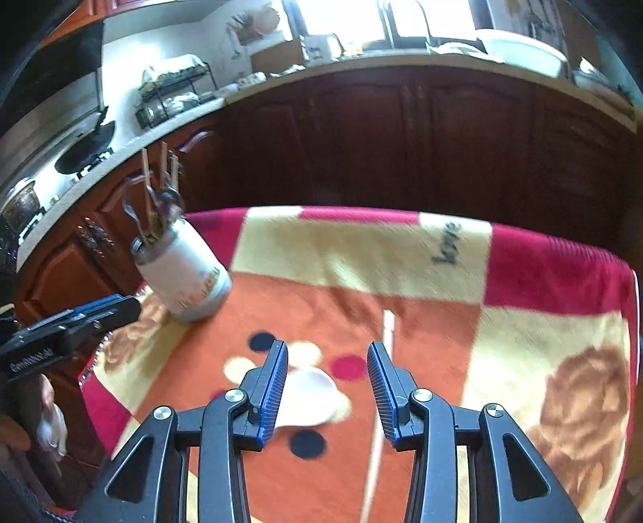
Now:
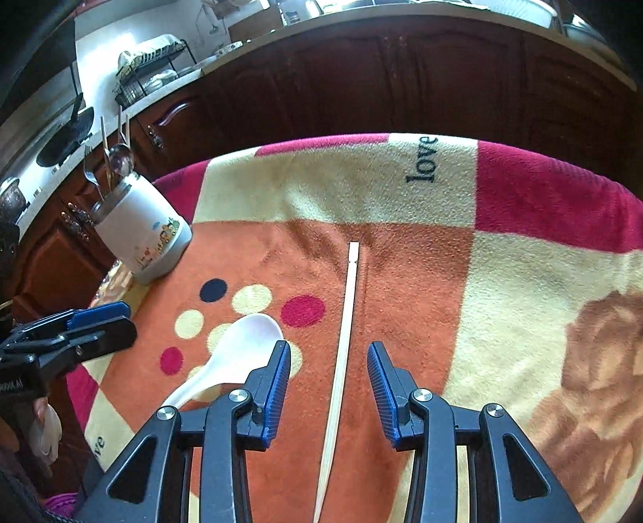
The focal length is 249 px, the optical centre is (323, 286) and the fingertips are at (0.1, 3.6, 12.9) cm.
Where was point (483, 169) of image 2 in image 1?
[494, 255]
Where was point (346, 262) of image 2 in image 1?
[381, 328]
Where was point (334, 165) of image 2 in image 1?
[372, 241]
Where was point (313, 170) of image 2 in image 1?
[353, 243]
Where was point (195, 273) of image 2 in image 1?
[240, 322]
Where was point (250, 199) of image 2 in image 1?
[292, 259]
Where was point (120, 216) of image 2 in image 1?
[168, 262]
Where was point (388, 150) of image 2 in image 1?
[419, 232]
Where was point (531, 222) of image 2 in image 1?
[528, 297]
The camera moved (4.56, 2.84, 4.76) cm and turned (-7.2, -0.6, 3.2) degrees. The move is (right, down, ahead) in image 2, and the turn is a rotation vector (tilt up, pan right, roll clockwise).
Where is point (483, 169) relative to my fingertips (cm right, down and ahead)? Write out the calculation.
In image 1: (494, 255)
Lens distortion: too large to triangulate
Estimated depth ≈ 16.5 cm
Right of the camera ≈ 13.8 cm
Down from the camera ≈ -10.1 cm
Offset = (right, down, depth) − fingertips = (13.8, -10.1, 16.5) − (0.1, 3.6, 12.9) = (13.7, -13.7, 3.6) cm
Would the fingertips close on that exact spot? no
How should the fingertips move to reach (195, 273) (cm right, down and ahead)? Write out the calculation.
In image 1: (240, 322)
Lens distortion: too large to triangulate
Estimated depth ≈ 25.4 cm
Right of the camera ≈ -14.5 cm
Down from the camera ≈ -1.4 cm
Offset = (right, down, depth) − fingertips = (-14.5, -1.4, 25.4) − (0.1, 3.6, 12.9) = (-14.6, -5.0, 12.5) cm
Would the fingertips close on that exact spot? no
